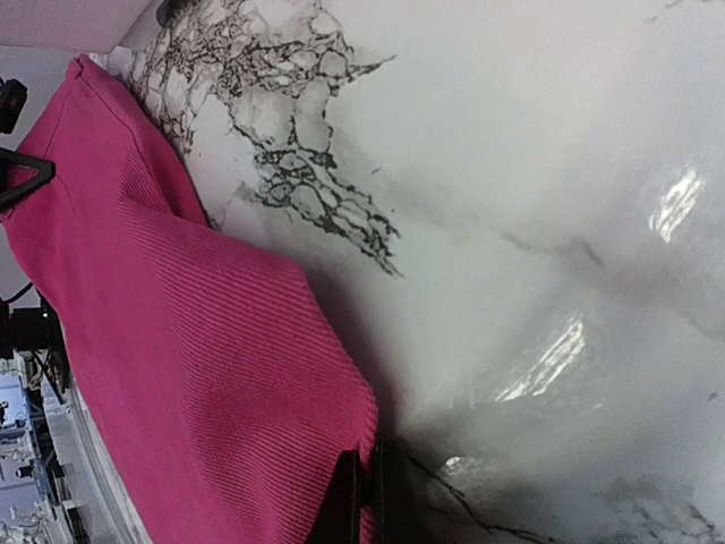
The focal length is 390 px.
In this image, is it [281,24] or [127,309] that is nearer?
[281,24]

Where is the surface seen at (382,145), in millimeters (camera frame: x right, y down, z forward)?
(8, -32, 98)

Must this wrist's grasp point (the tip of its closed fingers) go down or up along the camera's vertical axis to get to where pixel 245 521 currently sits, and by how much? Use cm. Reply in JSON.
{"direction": "down", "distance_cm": 4.1}

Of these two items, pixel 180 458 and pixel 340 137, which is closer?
pixel 340 137

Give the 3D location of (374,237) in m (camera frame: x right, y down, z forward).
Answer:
(0.006, -0.008, 0.100)

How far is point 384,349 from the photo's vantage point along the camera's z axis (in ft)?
0.321

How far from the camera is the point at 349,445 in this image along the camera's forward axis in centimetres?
9.6

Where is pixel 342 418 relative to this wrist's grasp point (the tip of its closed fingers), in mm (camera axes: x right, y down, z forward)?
(-4, -12, 5)

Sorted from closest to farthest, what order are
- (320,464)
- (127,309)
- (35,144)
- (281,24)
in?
(320,464), (281,24), (127,309), (35,144)

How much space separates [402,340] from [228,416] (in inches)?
2.54

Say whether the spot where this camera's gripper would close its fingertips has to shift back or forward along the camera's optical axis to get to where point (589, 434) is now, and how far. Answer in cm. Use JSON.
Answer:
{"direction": "back", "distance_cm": 2.8}

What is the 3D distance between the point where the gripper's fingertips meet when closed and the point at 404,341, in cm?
3.6

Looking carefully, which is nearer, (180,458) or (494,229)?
(494,229)

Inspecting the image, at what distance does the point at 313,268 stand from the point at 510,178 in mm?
61

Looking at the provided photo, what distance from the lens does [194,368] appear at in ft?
0.396

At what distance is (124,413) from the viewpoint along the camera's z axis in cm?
20.4

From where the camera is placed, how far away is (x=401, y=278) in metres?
0.095

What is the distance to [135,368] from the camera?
183 millimetres

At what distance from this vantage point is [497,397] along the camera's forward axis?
79 millimetres

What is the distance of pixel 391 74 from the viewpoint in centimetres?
9.6

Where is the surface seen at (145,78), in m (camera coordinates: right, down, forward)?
(-0.139, -0.127, 0.214)

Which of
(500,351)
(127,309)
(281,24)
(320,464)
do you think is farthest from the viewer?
(127,309)

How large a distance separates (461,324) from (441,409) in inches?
0.84

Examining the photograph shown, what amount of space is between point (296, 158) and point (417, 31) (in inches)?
2.11

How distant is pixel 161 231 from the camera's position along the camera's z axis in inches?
5.31

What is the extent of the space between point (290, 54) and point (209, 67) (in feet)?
0.202
